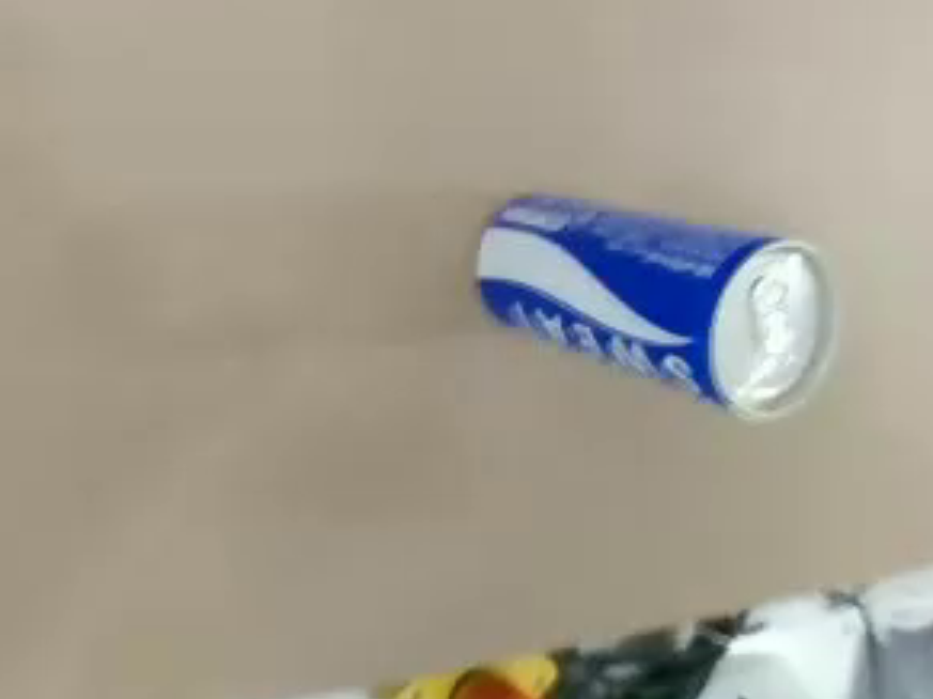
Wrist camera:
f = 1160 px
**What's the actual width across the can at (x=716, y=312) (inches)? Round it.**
roughly 2 in

